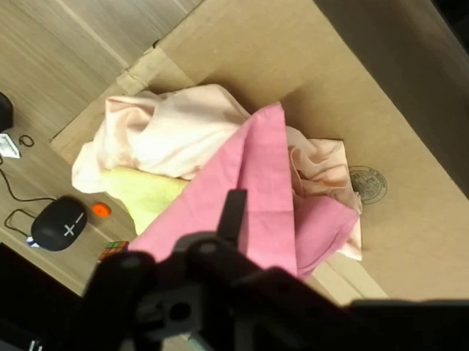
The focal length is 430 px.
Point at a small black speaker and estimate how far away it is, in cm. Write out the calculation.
Location: (59, 223)
Edges: (43, 209), (77, 238)
Size in pixels = √((77 − 43)² + (238 − 209)²) = 45 px
Physical size ≈ 9.6 cm
Distance from the camera = focal length × physical size ÷ size in pixels = 430 × 9.6 ÷ 45 = 91.7 cm
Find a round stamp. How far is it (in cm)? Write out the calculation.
Location: (369, 185)
Edges: (353, 187), (384, 177)
Size in pixels = √((384 − 353)² + (187 − 177)²) = 33 px
Physical size ≈ 3.3 cm
Distance from the camera = focal length × physical size ÷ size in pixels = 430 × 3.3 ÷ 33 = 43.0 cm
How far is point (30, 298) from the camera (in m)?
2.203
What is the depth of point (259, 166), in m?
0.350
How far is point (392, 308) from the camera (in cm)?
9.5
